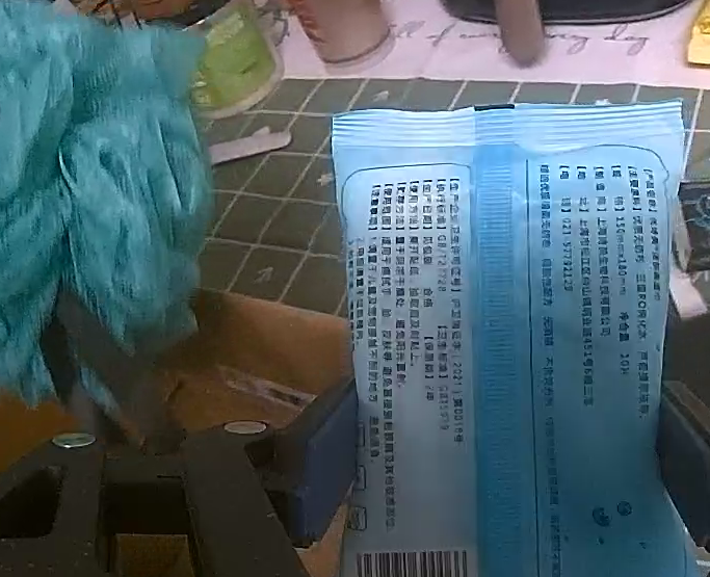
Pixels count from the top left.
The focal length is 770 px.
what is distance of point (91, 358) to the camera
I'd estimate 225 mm.

does point (485, 529) sit closer to the lens than point (115, 88) does
Return a boolean.
True

Give the depth of point (325, 438) relative to the camera.
120 mm or so.

